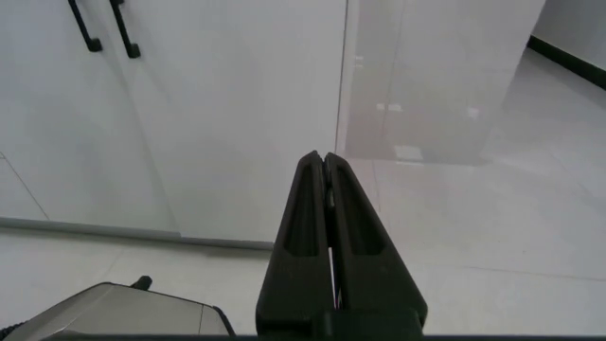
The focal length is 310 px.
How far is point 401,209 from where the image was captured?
39.80 inches

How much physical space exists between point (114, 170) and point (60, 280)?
1.295 ft

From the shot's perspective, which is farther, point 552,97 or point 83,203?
point 552,97

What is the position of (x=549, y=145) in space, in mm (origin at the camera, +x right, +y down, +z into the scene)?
(988, -108, 1229)

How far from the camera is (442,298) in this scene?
0.80 m

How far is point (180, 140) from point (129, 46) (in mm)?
194

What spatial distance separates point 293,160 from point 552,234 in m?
0.86

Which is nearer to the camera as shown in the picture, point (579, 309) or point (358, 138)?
point (579, 309)

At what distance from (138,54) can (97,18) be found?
8.0 cm

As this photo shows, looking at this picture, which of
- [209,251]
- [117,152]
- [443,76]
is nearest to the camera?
[117,152]

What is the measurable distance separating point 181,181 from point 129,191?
0.15 meters

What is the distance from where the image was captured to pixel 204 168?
2.192 feet

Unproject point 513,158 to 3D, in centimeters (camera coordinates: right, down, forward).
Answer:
(80.5, -5.2, 117.2)

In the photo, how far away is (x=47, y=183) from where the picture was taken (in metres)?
0.76

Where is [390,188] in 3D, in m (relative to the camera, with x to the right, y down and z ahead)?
(0.309, 0.055, 1.083)

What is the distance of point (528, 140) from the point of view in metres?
1.25

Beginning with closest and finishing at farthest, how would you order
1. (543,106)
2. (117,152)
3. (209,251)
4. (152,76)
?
1. (152,76)
2. (117,152)
3. (209,251)
4. (543,106)

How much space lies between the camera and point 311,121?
57.0 centimetres

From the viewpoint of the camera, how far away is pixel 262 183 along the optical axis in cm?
67.7

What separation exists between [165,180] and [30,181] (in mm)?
374

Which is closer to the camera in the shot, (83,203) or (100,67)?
(100,67)

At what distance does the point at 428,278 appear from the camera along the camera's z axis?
0.84 meters

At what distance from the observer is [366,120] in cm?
123.8
